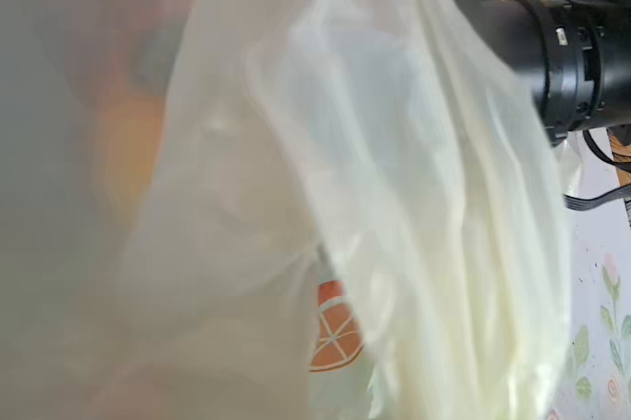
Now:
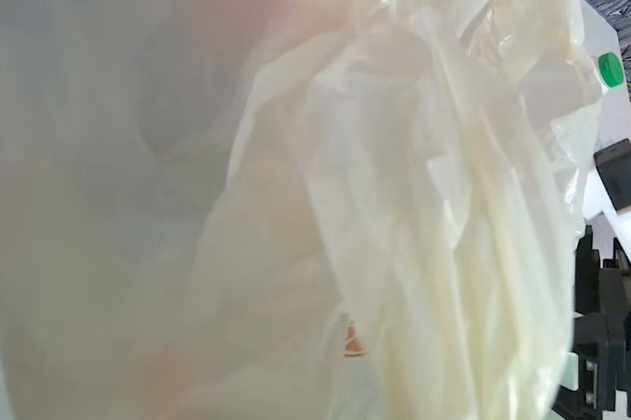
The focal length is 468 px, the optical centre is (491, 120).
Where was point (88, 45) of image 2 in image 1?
out of view
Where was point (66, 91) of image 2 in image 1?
out of view
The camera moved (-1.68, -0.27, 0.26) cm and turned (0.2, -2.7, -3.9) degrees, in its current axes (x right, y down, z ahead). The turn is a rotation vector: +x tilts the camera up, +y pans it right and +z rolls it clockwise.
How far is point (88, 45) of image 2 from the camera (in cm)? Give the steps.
Match in image 1: out of view, so can't triangulate
Depth by eye ≈ 11.8 cm
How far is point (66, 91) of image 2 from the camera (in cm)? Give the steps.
Match in image 1: out of view, so can't triangulate
Depth by eye ≈ 11.8 cm
